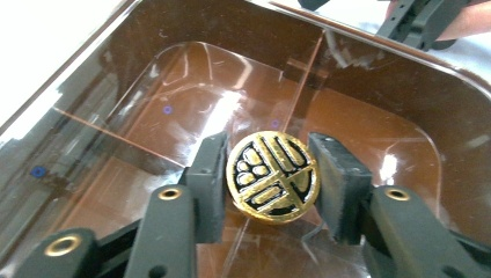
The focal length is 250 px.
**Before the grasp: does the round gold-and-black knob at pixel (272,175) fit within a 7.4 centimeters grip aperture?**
yep

